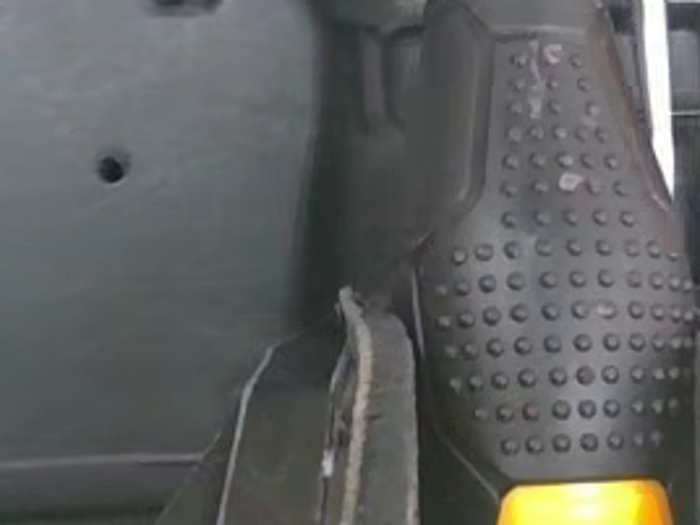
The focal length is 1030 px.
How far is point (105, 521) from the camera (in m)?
0.116
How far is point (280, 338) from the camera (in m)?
0.110
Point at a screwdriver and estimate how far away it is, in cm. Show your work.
Pixel: (549, 262)
Opposite edges: (414, 150), (649, 147)
Apparent size = √((649 − 414)² + (150 − 147)²) = 235 px
Physical size ≈ 1.9 cm
Distance from the camera = focal length × physical size ÷ apparent size = 1030 × 1.9 ÷ 235 = 8.3 cm
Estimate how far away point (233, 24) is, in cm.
11.5
